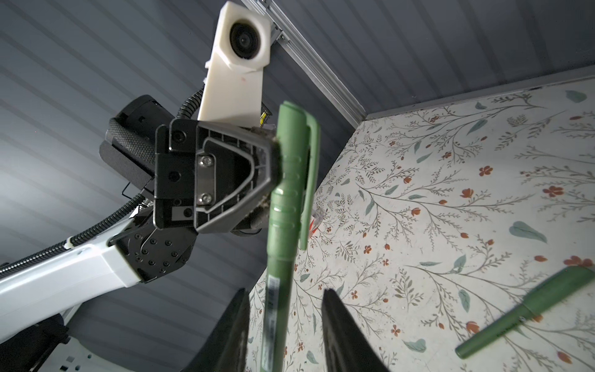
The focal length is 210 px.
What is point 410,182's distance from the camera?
0.399 m

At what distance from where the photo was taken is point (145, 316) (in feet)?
1.903

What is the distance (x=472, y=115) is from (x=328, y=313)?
45.8 cm

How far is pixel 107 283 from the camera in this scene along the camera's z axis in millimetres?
203

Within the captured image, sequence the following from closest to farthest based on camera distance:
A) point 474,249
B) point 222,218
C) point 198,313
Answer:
point 222,218 < point 474,249 < point 198,313

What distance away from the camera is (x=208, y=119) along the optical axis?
13.4 cm

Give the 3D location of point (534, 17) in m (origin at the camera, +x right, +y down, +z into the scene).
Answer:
(0.348, -0.217, 0.293)

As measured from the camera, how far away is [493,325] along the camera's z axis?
0.214 metres

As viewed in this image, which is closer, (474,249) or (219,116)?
(219,116)

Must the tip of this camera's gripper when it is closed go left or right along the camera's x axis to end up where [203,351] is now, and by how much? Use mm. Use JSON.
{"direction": "left", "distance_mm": 24}

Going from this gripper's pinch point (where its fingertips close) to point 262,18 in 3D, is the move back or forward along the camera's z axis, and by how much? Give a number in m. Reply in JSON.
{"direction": "forward", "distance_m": 0.036}

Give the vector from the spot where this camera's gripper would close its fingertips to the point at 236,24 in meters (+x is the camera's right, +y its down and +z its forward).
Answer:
(-0.032, -0.141, 0.032)

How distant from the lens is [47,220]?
48.2 cm

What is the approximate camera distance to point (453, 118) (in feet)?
1.317

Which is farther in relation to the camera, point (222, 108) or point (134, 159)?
point (134, 159)

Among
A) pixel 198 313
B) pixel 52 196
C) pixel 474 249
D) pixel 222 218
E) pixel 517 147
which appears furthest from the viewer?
pixel 198 313

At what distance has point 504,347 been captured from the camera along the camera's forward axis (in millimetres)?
205

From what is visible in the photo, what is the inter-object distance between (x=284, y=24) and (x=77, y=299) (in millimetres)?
712

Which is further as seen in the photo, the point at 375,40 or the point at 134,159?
the point at 375,40

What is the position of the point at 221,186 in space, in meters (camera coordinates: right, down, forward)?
(-0.037, 0.002, 0.116)

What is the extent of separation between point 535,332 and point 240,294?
292 millimetres

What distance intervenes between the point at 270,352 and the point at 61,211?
667 millimetres

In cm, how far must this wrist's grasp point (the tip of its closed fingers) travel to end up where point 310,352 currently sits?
35.1

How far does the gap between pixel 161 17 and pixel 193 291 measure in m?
0.679

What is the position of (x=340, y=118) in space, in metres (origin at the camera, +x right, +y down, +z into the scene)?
(0.179, -0.206, 0.721)

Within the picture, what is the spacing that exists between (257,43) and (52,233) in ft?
2.197

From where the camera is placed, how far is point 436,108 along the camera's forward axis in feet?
1.489
